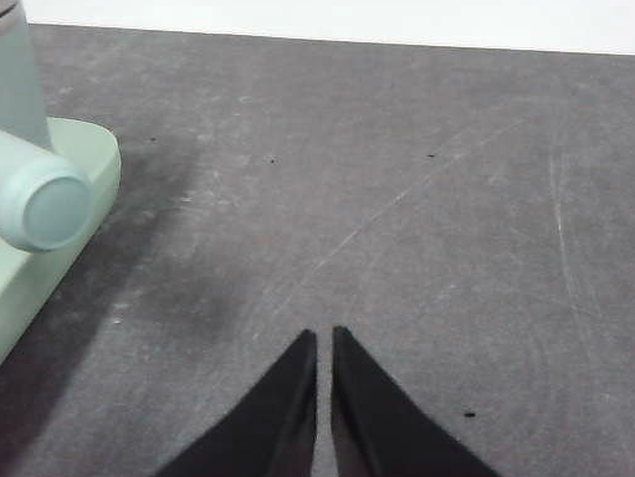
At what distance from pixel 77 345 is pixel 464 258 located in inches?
8.49

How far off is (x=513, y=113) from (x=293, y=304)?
1.059 feet

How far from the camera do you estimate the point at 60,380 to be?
256 millimetres

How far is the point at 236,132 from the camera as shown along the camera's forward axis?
0.463 metres

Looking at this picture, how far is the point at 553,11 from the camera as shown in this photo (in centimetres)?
62.5

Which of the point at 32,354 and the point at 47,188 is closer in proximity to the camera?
the point at 47,188

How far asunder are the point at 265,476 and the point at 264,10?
0.659 m

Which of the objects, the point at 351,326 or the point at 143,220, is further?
the point at 143,220

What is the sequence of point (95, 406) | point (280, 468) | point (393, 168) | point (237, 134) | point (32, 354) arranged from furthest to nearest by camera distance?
point (237, 134) → point (393, 168) → point (32, 354) → point (95, 406) → point (280, 468)

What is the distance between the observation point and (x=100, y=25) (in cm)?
68.4

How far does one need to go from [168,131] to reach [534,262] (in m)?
0.301

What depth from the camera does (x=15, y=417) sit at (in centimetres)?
24.0

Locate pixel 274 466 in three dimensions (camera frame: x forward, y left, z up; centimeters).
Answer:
(7.5, 0.6, -3.0)

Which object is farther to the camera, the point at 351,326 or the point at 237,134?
the point at 237,134

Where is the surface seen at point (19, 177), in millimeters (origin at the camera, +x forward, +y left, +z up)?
(167, 88, 18)

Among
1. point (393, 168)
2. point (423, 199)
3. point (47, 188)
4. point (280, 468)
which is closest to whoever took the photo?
point (280, 468)

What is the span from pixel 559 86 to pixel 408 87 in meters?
0.159

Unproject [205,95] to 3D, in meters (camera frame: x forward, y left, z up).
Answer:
(0.524, 0.105, 0.135)

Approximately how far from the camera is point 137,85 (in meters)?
0.538

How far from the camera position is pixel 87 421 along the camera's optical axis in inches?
9.45

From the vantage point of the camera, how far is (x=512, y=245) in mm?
348

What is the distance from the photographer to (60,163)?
0.572ft

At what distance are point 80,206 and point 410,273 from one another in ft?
0.639
